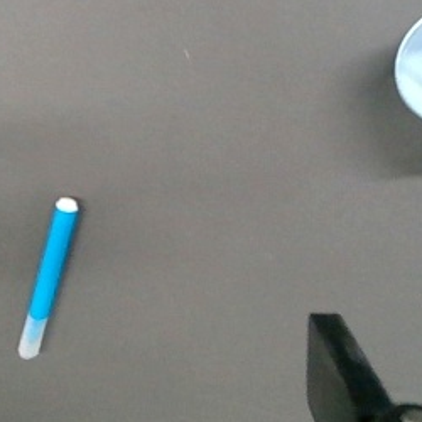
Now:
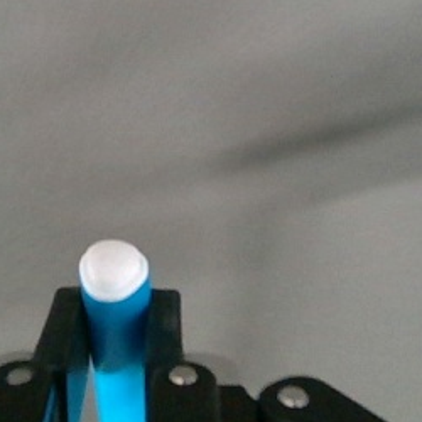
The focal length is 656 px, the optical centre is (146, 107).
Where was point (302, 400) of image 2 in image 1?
on the gripper
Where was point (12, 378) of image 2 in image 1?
on the gripper
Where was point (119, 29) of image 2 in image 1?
[92, 102]
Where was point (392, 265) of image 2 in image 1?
[184, 246]
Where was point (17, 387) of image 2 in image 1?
on the gripper
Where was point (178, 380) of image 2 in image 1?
on the gripper
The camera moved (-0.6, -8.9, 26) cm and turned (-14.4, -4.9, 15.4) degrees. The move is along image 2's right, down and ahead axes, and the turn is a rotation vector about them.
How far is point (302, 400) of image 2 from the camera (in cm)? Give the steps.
Same point in image 1: it moves with the camera, so can't triangulate
Depth by eye ≈ 10.7 cm
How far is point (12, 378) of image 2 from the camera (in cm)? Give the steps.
Same point in image 1: it moves with the camera, so can't triangulate
Depth by eye ≈ 11.7 cm
